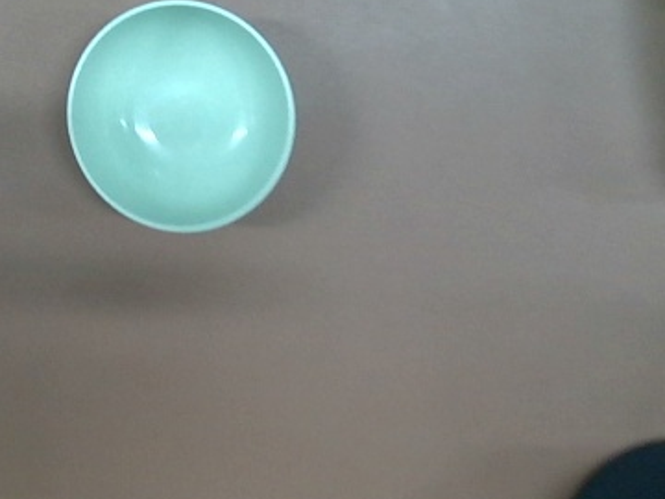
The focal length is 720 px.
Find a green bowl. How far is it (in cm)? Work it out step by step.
Pixel: (180, 100)
Opposite edges: (181, 0), (181, 231)
Span in pixels = 231 - 0 = 231 px
Real span ≈ 13.5 cm
Depth = focal length · real span / span in pixels = 720 · 13.5 / 231 = 42.1 cm
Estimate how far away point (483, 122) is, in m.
0.47
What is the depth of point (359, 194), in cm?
48.7
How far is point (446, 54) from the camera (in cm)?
45.5
